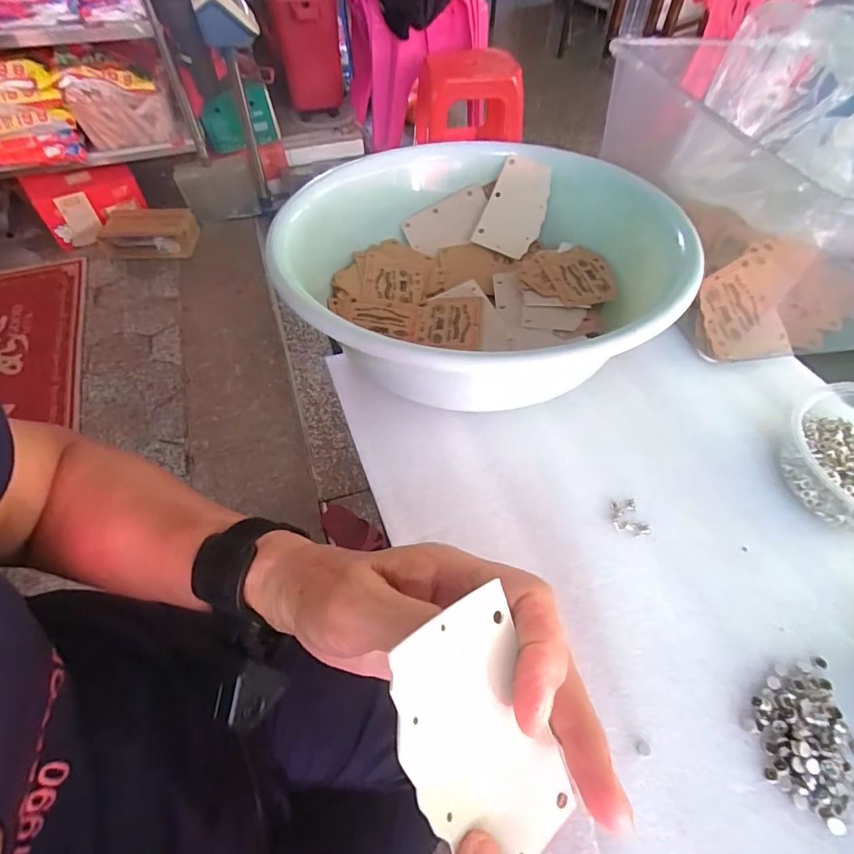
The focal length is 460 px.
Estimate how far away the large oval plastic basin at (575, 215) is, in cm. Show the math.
Edge pixels: (264, 264), (703, 264)
True span ≈ 35.1 cm
Span in the image = 703 − 264 = 439 px
Depth = focal length × true span ÷ span in the image = 460 × 35.1 ÷ 439 = 36.8 cm
